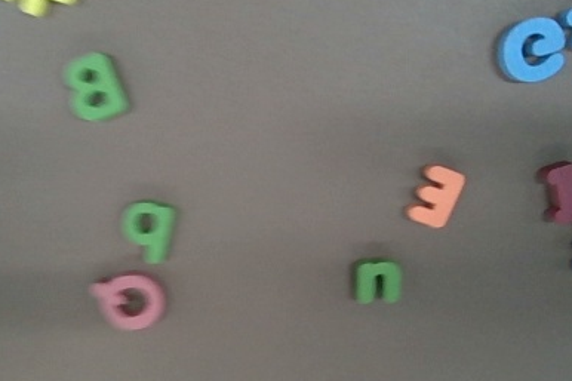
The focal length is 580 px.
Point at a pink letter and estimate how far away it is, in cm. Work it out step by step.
Pixel: (131, 300)
Edges: (101, 309), (164, 293)
Size in pixels = √((164 − 101)² + (309 − 293)²) = 65 px
Real size ≈ 3.6 cm
Depth = focal length × real size / size in pixels = 580 × 3.6 / 65 = 32.1 cm
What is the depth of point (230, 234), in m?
0.315
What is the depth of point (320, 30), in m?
0.289
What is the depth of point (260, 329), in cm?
33.0
